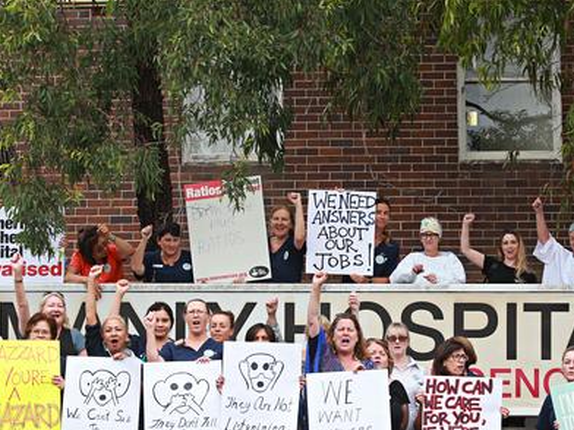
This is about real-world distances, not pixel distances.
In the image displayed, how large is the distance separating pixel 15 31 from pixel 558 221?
18.2ft

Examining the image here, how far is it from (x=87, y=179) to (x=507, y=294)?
3.83 m

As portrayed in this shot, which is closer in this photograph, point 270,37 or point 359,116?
point 270,37

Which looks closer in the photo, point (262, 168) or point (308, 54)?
point (308, 54)

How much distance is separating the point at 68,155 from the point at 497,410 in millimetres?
4144

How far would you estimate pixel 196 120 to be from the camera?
40.6 feet

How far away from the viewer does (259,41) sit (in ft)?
40.0

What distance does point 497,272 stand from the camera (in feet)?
41.0

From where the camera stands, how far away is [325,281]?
12.5 metres

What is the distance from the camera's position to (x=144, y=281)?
42.8ft

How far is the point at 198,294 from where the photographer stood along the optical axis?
12.3m

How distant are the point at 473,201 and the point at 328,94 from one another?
6.22 ft

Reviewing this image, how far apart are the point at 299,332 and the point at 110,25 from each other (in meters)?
3.03

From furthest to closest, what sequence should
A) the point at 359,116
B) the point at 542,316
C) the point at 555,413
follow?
the point at 359,116, the point at 542,316, the point at 555,413

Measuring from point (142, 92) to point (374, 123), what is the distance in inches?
83.4

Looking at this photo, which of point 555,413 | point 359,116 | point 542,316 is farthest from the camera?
point 359,116

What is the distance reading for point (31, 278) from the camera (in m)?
14.0

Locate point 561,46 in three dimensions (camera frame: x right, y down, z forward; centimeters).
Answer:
(241, -148, 1358)

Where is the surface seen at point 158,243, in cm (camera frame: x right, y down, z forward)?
(-108, 24, 1305)

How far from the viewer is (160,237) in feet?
42.2

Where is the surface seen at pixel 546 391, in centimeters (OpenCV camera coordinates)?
(203, 138, 1211)

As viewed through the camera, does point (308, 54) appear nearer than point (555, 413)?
No

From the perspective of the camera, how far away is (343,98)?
45.5ft
